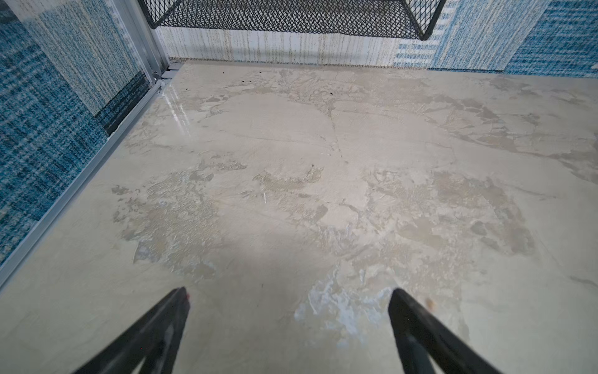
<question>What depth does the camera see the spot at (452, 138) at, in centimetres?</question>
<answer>25.7 centimetres.</answer>
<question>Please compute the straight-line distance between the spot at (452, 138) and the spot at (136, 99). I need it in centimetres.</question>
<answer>49.7 centimetres.</answer>
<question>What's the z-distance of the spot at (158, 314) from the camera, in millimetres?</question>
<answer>76 millimetres.</answer>
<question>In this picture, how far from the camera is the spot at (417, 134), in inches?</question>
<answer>10.3 inches.</answer>
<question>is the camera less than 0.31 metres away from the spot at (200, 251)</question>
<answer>Yes.</answer>
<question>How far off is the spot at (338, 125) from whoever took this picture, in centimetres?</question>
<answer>27.3 centimetres.</answer>
